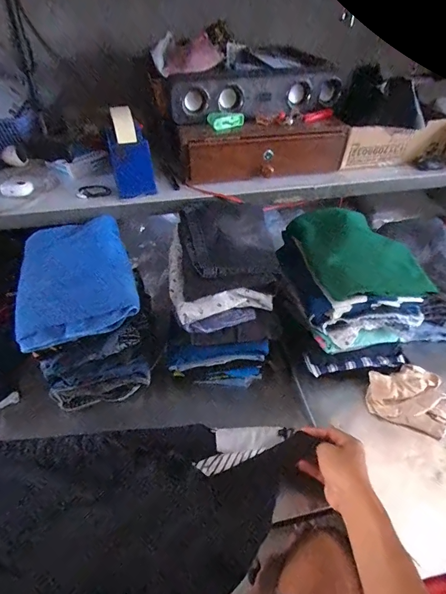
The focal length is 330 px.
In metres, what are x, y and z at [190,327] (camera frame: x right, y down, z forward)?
(-0.056, 0.051, 0.568)

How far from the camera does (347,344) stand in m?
0.577

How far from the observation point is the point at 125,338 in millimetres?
603

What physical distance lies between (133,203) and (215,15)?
0.513m

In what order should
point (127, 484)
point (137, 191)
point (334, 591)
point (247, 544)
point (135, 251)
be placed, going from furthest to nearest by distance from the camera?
point (135, 251) > point (137, 191) > point (127, 484) > point (247, 544) > point (334, 591)

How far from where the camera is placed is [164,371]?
65.8 cm

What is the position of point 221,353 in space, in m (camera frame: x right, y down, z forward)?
(-0.003, 0.106, 0.629)

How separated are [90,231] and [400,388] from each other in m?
0.644

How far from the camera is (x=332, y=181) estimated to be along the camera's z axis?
711 millimetres

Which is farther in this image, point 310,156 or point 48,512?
point 310,156

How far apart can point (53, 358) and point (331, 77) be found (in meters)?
0.793

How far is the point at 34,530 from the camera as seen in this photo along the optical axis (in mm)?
512

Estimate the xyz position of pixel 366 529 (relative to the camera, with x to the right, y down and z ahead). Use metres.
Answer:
(0.177, 0.287, 0.413)

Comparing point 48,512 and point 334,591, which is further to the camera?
point 48,512

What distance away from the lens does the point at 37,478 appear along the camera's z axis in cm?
56.4

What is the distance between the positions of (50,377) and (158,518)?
30.2 centimetres

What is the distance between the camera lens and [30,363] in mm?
685

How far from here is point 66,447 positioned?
60.0cm

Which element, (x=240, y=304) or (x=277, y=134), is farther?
(x=277, y=134)

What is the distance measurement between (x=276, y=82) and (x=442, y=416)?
0.717 meters

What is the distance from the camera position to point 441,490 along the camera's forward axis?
529mm

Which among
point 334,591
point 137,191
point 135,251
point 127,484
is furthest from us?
point 135,251

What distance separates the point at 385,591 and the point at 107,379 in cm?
50.8
